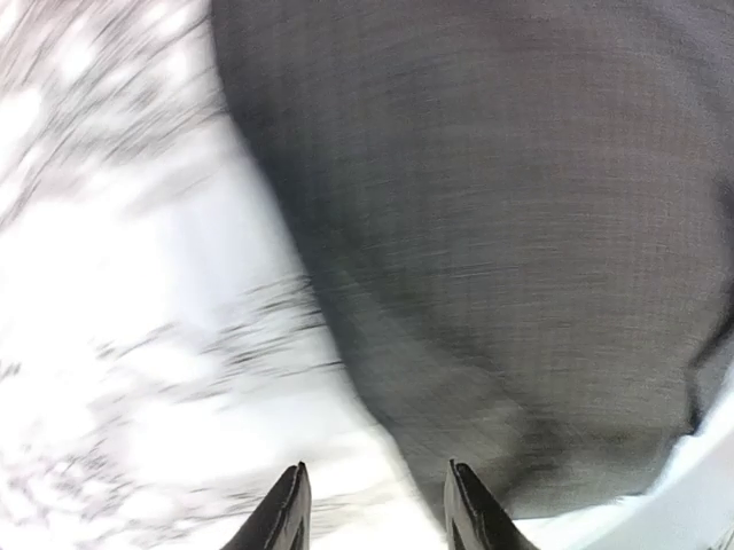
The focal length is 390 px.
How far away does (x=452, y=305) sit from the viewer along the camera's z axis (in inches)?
7.42

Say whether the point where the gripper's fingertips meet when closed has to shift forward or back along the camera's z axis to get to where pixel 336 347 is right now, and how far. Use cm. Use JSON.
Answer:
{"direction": "forward", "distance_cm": 9.3}

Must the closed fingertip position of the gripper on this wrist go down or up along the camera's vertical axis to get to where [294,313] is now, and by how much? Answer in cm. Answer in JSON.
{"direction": "up", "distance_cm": 3.9}

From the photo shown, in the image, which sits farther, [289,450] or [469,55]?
[289,450]

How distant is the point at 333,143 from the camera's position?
0.165m

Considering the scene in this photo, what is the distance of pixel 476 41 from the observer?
0.165 metres

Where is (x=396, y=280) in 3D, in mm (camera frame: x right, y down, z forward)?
(10, -1, 181)

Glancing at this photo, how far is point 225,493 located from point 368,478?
87mm

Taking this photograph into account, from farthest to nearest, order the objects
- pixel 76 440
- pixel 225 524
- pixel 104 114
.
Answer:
pixel 225 524 → pixel 76 440 → pixel 104 114

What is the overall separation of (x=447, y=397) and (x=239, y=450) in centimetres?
11.8

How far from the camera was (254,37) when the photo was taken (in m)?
0.148

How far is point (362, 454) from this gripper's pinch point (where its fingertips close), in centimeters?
11.9

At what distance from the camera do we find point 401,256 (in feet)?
0.588

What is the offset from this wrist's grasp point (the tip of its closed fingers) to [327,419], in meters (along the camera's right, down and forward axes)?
(-0.026, 0.019, 0.102)

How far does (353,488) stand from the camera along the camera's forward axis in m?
0.208

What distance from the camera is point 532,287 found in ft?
0.641

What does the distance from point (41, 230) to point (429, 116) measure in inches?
8.05

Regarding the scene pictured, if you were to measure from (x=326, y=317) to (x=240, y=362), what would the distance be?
0.160 feet

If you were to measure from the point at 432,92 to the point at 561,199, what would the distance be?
0.089m

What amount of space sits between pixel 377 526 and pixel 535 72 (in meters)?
0.287

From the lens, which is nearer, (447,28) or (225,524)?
(447,28)

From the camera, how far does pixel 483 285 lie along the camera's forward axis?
190 mm

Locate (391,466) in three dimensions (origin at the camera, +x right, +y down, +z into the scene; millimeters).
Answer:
(10, 108, 209)

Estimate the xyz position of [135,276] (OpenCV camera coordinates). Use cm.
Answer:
(-11.4, -0.3, 16.2)

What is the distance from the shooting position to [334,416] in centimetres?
19.5

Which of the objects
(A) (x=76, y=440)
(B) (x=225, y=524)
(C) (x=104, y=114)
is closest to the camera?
(C) (x=104, y=114)

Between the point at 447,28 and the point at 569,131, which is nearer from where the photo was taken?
the point at 447,28
